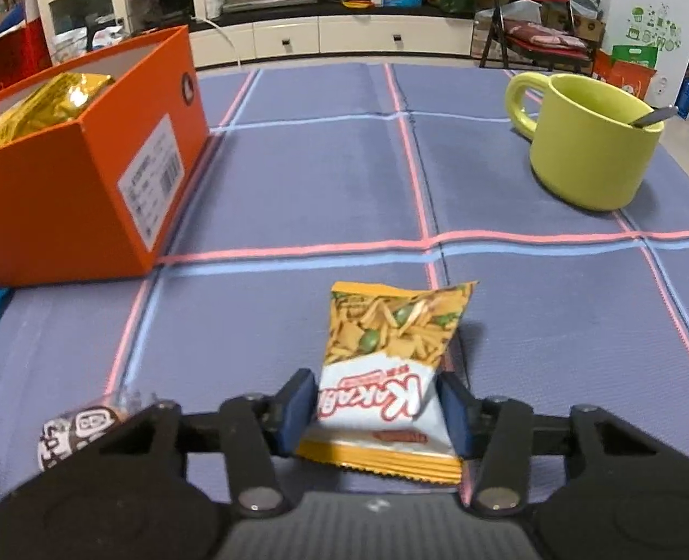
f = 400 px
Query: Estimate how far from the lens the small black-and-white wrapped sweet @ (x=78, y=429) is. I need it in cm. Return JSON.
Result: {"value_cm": 12.6}
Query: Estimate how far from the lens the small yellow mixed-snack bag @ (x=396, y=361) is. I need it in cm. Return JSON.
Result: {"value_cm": 12.6}
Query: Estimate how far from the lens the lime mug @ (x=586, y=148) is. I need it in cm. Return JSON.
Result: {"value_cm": 20.9}
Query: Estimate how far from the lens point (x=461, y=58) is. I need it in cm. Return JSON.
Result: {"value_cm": 131.7}
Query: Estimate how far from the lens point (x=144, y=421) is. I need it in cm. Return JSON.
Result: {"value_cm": 8.1}
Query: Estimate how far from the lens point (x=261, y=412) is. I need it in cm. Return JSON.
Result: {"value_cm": 10.0}
